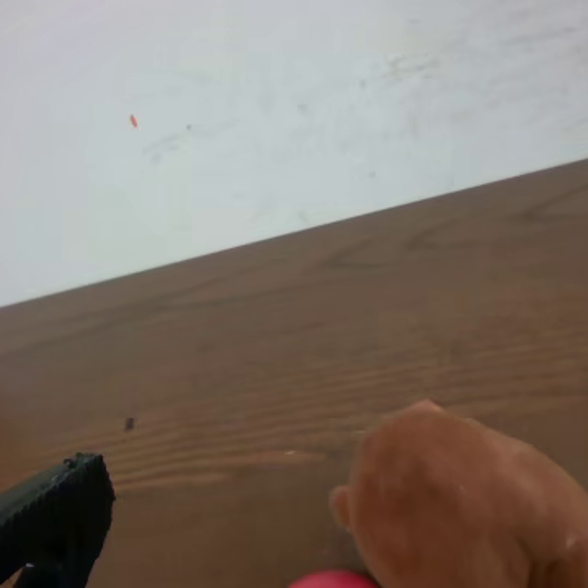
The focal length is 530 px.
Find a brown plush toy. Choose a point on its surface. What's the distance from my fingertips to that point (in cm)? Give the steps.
Where the fingertips would meet: pixel (348, 482), depth ≈ 9.5 cm
Brown plush toy: pixel (467, 515), depth ≈ 18.0 cm
Ahead = object depth − fingertip depth = 18.0 − 9.5 = 8.5 cm
Right of the fingertips ≈ 4.0 cm
Down from the fingertips ≈ 4.1 cm
Distance = √(ahead² + right² + down²) = √(8.5² + 4.0² + 4.1²) = 10.2 cm
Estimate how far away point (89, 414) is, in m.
0.420
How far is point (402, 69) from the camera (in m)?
0.532
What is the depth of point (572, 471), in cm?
27.5
